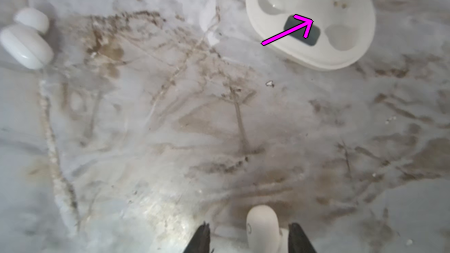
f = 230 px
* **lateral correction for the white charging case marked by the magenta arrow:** right
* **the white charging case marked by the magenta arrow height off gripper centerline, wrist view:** up by 2.9 inches
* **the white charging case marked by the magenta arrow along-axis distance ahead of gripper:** 1.7 inches
